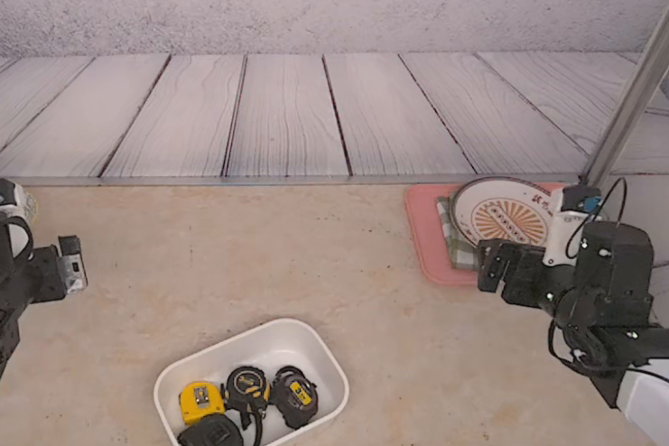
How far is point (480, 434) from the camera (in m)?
0.929
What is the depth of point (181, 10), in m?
1.027
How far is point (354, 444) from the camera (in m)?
0.919
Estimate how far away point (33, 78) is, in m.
1.115
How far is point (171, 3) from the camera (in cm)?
102.0
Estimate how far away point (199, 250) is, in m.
1.141
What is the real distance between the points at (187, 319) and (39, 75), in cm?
46.5
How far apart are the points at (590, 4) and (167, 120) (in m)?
0.685
